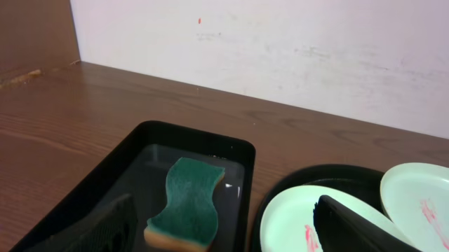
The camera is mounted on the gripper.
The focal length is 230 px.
Forward distance along the gripper's pointing direction, fingertips to the small rectangular tray at pixel (x=131, y=171), in inches? Answer in a sentence. Moving straight along its axis, the tool tip reaches the level of the small rectangular tray at pixel (x=131, y=171) after 7.6 inches.
Is the tool tip left of the plate at pixel (x=287, y=228)? Yes or no? Yes
Report fingertip-to-sponge at pixel (x=181, y=229) range. Answer in inches. Answer in a sentence. The separation between the fingertips and the sponge at pixel (x=181, y=229) measures 6.2 inches.
The plate at pixel (x=287, y=228): still ahead of the fingertips after they advance 7 inches in the direction they face? Yes or no? No
